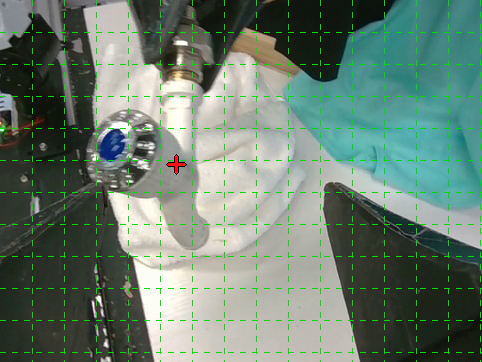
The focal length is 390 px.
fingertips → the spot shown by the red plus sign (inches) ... 1.7
